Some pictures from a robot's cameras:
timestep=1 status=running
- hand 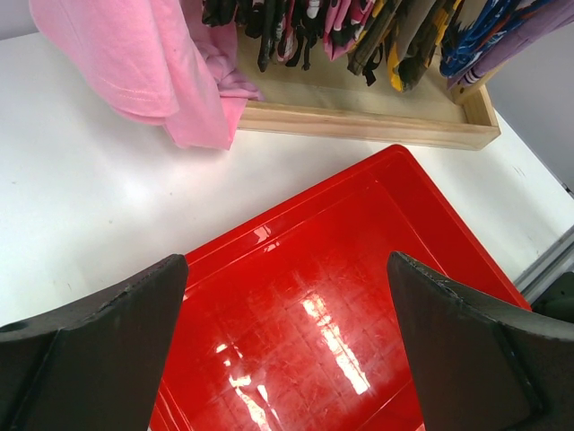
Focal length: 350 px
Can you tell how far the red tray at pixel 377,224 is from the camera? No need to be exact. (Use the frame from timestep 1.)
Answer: I'd estimate 53 centimetres.
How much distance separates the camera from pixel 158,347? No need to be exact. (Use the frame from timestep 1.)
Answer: It's 12 centimetres away.
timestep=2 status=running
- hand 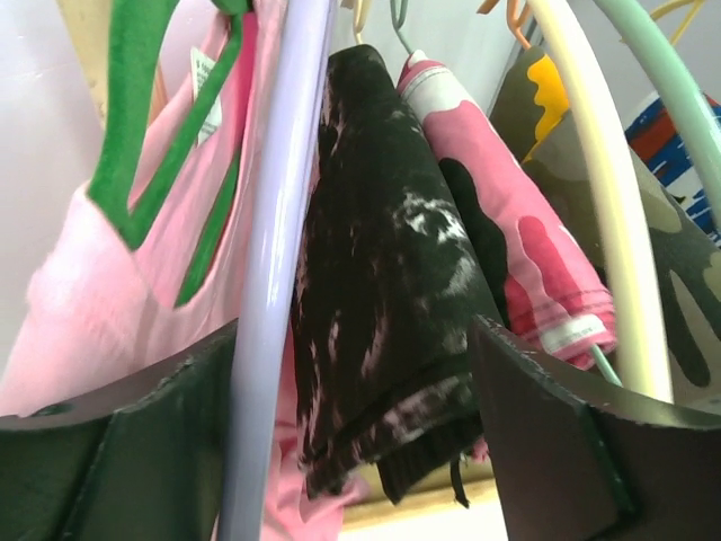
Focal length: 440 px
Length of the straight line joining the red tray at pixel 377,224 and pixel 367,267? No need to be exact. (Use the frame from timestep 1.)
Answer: Estimated: 7 centimetres.
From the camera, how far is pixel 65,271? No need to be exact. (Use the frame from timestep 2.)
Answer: It's roughly 10 centimetres from the lens.
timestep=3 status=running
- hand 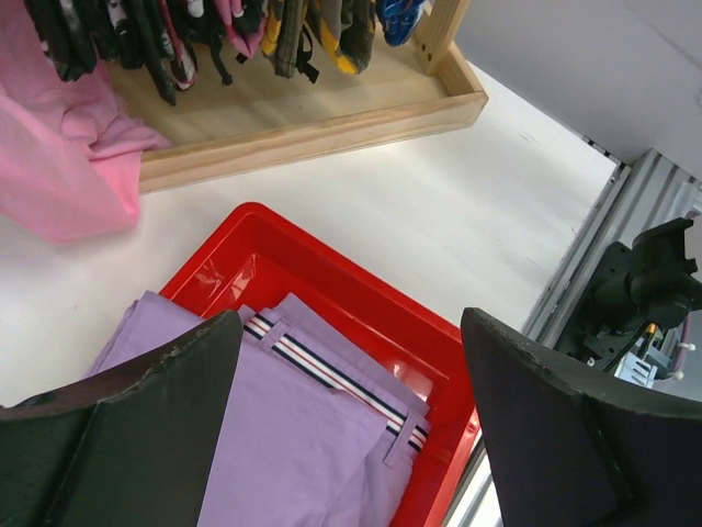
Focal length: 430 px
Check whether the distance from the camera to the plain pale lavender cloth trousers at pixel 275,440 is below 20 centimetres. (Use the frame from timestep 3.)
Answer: no
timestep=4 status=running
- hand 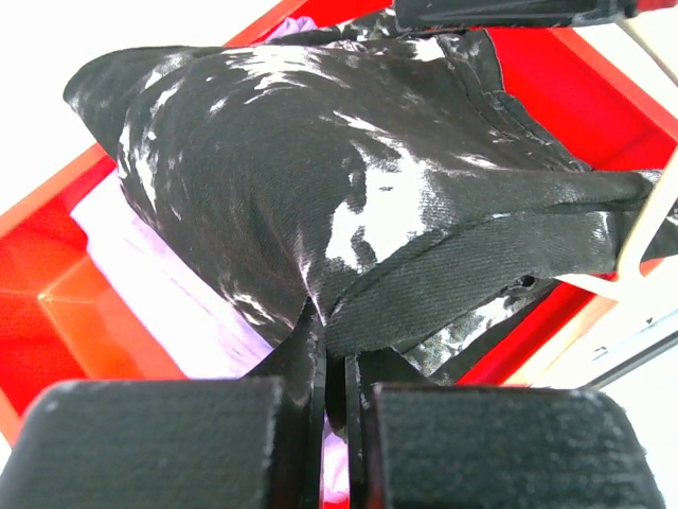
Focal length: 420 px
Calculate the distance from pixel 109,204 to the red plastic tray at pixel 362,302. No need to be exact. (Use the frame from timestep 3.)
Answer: Roughly 25 centimetres in a straight line.
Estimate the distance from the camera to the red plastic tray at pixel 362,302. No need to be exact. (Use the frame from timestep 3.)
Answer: 42 centimetres or so.
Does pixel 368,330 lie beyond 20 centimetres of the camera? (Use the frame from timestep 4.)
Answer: no
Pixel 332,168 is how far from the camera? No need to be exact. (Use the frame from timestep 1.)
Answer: Its depth is about 56 centimetres.
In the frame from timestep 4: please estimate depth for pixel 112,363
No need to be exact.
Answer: That's 28 centimetres.
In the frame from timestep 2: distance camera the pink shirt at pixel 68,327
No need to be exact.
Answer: The depth is 10 centimetres.
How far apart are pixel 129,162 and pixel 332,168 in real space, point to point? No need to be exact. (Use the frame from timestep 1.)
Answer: Just about 30 centimetres.
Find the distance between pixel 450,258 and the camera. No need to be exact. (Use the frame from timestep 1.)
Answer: The camera is 51 centimetres from pixel 450,258.
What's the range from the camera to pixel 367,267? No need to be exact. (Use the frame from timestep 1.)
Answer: It's 50 centimetres away.
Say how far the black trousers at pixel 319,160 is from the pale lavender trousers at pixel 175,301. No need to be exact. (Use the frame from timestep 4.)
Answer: roughly 20 centimetres
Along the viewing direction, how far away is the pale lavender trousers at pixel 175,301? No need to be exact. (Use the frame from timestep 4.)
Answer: That's 28 centimetres.
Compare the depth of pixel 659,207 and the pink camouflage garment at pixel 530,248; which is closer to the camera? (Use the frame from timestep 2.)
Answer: It's the pink camouflage garment at pixel 530,248.
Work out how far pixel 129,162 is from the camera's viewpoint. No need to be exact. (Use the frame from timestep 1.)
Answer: That's 48 centimetres.
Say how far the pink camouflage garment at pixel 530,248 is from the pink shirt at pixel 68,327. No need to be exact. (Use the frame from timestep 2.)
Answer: My estimate is 19 centimetres.
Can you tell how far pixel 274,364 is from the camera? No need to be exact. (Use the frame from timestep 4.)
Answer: Estimated at 9 centimetres.
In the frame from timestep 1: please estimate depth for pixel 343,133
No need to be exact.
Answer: Looks like 57 centimetres.
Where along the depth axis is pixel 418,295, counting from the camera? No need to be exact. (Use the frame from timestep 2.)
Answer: Approximately 20 centimetres.
